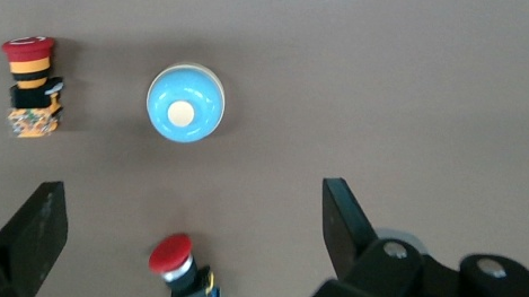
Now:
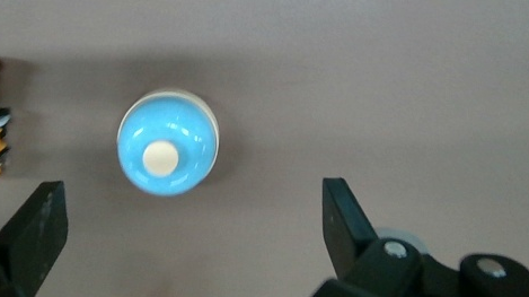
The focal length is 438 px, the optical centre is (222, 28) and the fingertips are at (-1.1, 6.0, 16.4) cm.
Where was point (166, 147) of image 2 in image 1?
[185, 106]
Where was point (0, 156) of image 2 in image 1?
[57, 113]
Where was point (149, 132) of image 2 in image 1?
[171, 95]
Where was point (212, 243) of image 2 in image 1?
[220, 180]
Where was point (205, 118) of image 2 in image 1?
[214, 84]
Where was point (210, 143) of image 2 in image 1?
[218, 104]
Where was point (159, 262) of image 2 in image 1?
[179, 194]
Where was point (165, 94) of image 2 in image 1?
[183, 66]
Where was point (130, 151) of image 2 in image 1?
[157, 109]
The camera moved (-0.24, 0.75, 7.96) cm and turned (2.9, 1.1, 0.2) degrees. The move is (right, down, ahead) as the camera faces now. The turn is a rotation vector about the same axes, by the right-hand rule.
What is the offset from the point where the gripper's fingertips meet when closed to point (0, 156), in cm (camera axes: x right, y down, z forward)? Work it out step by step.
In image 1: (57, 113)
Lens distortion: small
Without the rotation = (57, 113) rotated by (-2.9, -1.1, -0.2) degrees = (46, 138)
Disparity in x = 46 - 0 = 46 px
Pixels from centre = 46 - 222 = -176 px
Depth = (focal length * move right - pixels from centre * move ahead) / disparity = (438 * (-0.24) - (-176) * 7.96) / 46 = (-105.12 - (-1400.96)) / 46 = 1295.84 / 46 = 28.2 cm
Right of the camera ≈ -14.4 cm
Down from the camera ≈ 8.3 cm
Offset = (right, down, depth) - fingertips = (-14.4, 8.3, 28.2) - (-1.1, 6.0, 16.4) = (-13.3, 2.3, 11.8) cm
Between the fingers? no
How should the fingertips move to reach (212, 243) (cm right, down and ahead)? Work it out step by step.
In image 1: (220, 180)
Lens distortion: small
Without the rotation = (220, 180) rotated by (-2.9, -1.1, -0.2) degrees = (212, 205)
Disparity in y = 205 - 243 = -38 px
Pixels from centre = 205 - 28 = 177 px
Depth = (focal length * move down - pixels from centre * move ahead) / disparity = (438 * 0.75 - 177 * 7.96) / (-38) = (328.5 - 1408.92) / (-38) = -1080.42 / (-38) = 28.4 cm
Right of the camera = (x - centre x) * depth / focal length = (212 - 222) * 28.4 / 438 = -0.6 cm
Down from the camera = (y - centre y) * depth / focal length = (243 - 28) * 28.4 / 438 = 13.9 cm
Offset = (right, down, depth) - fingertips = (-0.6, 13.9, 28.4) - (-1.1, 6.0, 16.4) = (0.5, 7.9, 12.0) cm
Between the fingers? no
